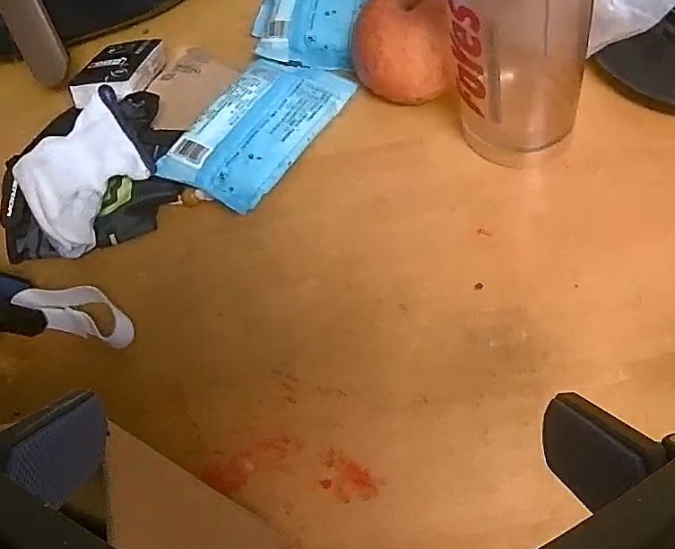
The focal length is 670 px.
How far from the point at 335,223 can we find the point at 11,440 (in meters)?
0.29

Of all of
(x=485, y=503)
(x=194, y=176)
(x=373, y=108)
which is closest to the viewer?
(x=485, y=503)

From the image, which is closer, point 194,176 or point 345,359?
point 345,359

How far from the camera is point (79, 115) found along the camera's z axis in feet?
1.28

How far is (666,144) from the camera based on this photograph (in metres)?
0.36

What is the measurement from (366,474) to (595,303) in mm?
143

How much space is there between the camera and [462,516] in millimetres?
288

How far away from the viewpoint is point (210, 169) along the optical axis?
38.8 cm

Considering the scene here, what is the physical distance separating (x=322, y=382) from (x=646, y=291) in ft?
0.57

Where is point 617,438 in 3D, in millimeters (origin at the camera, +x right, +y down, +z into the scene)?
(50, 30, 111)

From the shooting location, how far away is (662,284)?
0.32 metres

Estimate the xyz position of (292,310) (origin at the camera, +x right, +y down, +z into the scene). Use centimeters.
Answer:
(-2.4, 1.9, 35.7)

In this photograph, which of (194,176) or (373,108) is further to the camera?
(373,108)

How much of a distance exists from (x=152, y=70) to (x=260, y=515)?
315mm

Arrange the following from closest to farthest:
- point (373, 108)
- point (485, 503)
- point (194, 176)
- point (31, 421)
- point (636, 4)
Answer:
1. point (31, 421)
2. point (485, 503)
3. point (636, 4)
4. point (194, 176)
5. point (373, 108)

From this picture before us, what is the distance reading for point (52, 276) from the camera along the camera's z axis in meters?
0.40

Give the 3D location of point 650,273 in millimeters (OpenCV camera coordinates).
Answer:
(164, 1, 328)

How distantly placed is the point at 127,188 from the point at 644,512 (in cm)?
36.2

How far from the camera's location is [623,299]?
323 mm

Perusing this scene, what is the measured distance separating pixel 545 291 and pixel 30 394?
29.2 centimetres

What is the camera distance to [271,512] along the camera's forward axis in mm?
305

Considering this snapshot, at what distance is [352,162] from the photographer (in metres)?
0.40

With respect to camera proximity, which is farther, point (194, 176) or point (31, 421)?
point (194, 176)
